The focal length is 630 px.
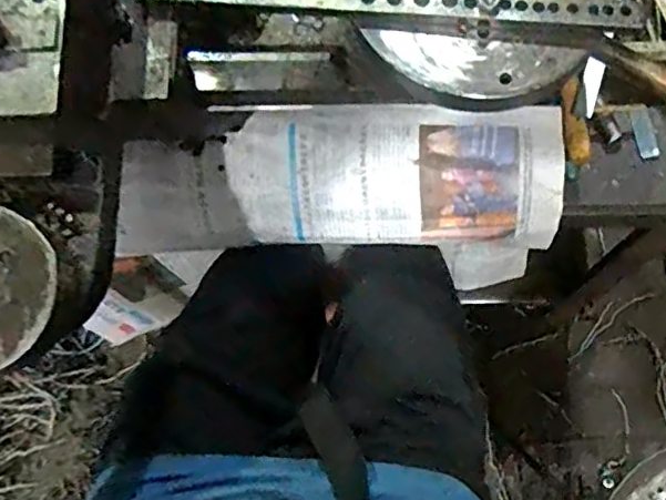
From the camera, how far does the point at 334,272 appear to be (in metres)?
0.595

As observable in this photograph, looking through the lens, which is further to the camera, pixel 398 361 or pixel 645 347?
pixel 645 347

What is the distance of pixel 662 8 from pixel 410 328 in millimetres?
367

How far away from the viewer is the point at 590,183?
0.545m

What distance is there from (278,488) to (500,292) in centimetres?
65.7

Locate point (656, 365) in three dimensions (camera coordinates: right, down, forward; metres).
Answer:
(0.630, 0.224, 1.134)

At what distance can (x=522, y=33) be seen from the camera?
425 mm

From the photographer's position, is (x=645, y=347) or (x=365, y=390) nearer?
(x=365, y=390)

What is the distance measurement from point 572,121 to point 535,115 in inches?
1.23

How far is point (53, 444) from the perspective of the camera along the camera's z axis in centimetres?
130.5

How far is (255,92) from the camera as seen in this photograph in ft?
1.590

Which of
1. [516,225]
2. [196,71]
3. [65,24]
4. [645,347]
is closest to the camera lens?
[65,24]

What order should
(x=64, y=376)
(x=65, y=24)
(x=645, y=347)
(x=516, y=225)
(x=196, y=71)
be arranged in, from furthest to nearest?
(x=64, y=376) → (x=645, y=347) → (x=516, y=225) → (x=196, y=71) → (x=65, y=24)

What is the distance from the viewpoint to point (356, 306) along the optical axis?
583 millimetres

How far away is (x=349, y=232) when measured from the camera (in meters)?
0.556

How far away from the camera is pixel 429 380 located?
0.545 metres

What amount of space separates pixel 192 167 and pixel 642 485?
47.7 cm

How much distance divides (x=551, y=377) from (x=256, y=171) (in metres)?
0.861

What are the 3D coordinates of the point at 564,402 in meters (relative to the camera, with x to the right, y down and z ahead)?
(0.455, 0.301, 1.171)

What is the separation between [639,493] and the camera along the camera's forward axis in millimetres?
509

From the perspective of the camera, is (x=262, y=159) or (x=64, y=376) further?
(x=64, y=376)

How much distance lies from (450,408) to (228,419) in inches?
7.60

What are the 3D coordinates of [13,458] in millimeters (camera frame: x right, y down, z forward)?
(-581, 392, 1289)
